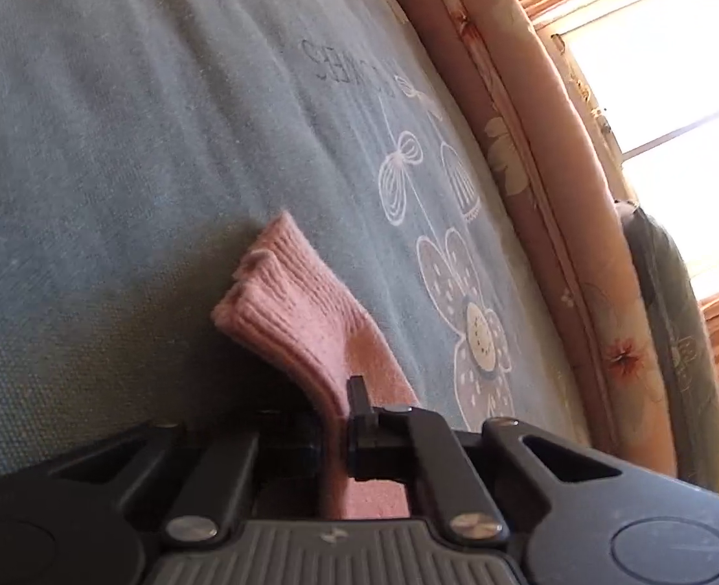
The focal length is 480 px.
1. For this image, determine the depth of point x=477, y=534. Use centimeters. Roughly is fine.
About 6 centimeters from the camera.
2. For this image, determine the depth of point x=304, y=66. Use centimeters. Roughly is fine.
About 24 centimeters from the camera.
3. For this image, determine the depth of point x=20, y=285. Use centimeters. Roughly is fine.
About 8 centimeters from the camera.
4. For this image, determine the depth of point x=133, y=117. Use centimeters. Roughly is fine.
About 13 centimeters from the camera.
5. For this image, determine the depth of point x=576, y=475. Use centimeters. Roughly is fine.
About 7 centimeters from the camera.
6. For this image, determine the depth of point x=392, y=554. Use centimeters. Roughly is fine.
About 5 centimeters from the camera.
